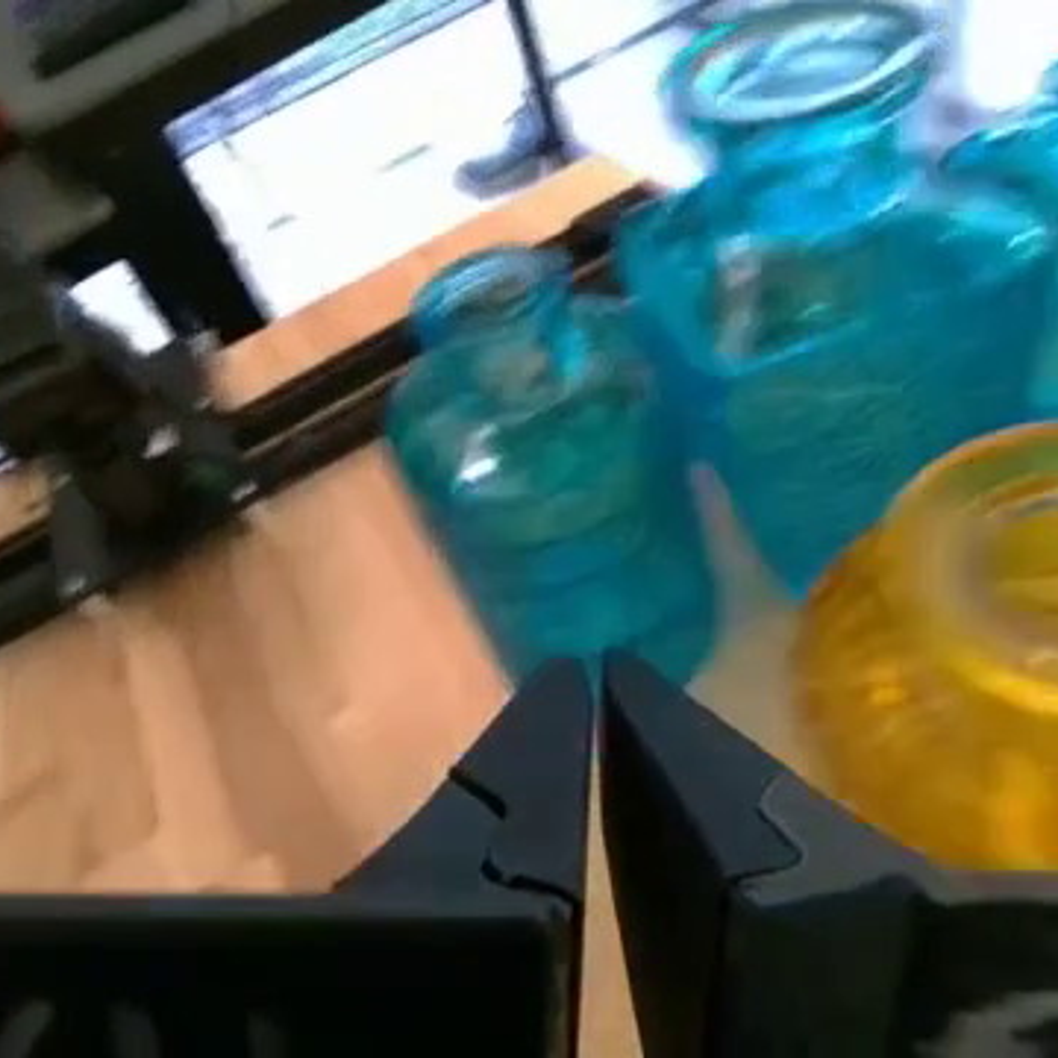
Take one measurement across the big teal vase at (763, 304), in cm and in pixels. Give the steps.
True size ≈ 6.3 cm
Endpoints: (657, 367), (961, 189)
Size in the image = sqrt((961 - 657)^2 + (367 - 189)^2) = 352 px
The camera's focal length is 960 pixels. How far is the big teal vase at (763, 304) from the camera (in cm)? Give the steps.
Distance from the camera = focal length * true size / size in the image = 960 * 6.3 / 352 = 17.2 cm
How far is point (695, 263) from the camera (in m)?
0.186
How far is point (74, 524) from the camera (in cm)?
55.9
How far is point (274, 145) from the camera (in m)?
3.324
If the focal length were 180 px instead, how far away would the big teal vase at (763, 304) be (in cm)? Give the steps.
Distance from the camera = focal length * true size / size in the image = 180 * 6.3 / 352 = 3.2 cm
